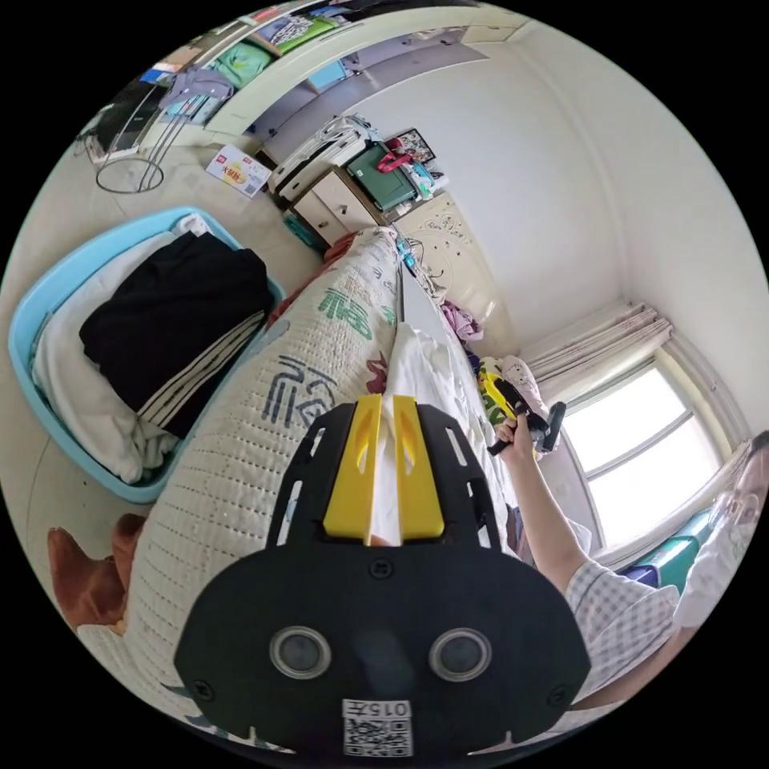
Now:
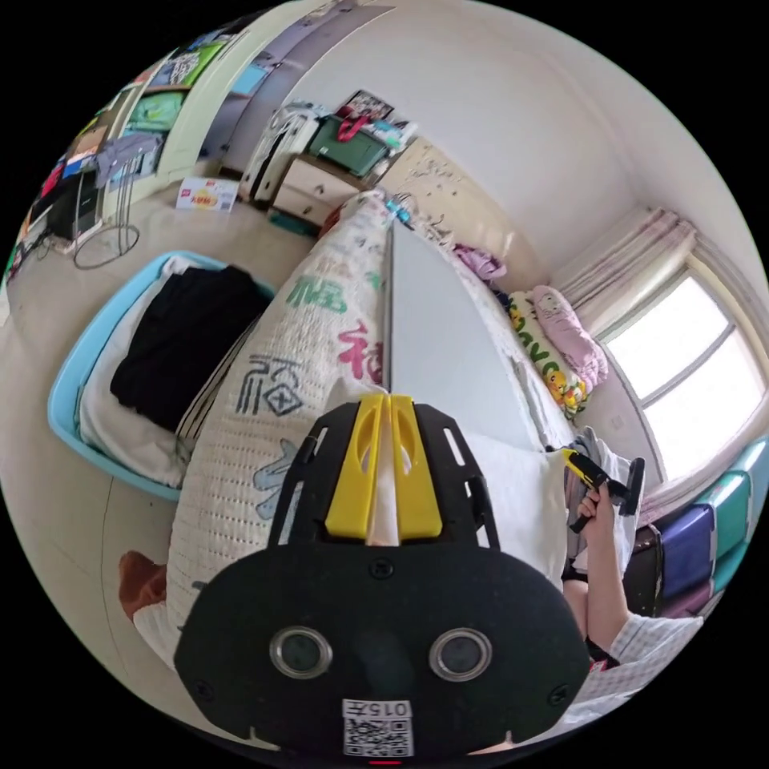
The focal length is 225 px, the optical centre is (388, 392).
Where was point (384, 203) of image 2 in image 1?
[396, 243]
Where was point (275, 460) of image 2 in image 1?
hidden
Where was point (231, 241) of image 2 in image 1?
[240, 226]
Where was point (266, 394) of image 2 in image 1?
[300, 406]
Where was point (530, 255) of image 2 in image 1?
[507, 327]
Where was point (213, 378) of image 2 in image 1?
[197, 362]
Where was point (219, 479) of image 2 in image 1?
[237, 505]
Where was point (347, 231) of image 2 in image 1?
[367, 259]
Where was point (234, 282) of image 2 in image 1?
[248, 267]
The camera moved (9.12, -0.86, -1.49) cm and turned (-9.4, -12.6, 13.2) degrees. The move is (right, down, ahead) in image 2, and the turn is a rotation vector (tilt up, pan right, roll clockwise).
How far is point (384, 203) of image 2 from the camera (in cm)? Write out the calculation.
In image 1: (396, 243)
Lens distortion: too large to triangulate
Depth by eye ≈ 118.5 cm
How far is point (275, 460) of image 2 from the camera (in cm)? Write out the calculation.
In image 1: hidden, so can't triangulate
Depth by eye ≈ 17.4 cm
